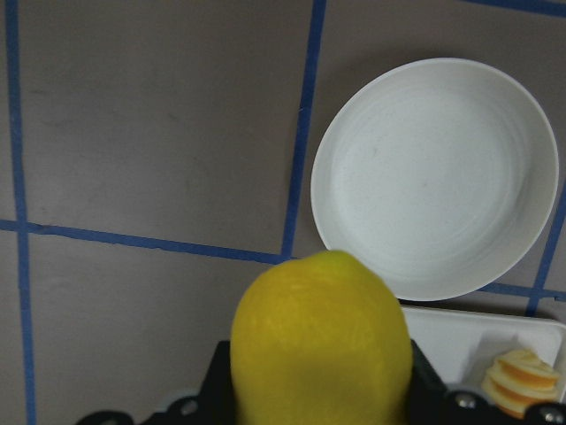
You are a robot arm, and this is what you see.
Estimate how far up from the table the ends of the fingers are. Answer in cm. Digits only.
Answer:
20.8
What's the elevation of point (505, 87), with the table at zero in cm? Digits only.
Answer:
1.6
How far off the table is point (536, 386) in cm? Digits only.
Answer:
3.9
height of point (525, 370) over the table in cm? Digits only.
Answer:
3.1
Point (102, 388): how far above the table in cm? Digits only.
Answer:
0.0
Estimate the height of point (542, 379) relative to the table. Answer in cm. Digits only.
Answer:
3.6
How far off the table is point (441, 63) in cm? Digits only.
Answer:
2.0
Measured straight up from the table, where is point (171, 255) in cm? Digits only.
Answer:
0.0
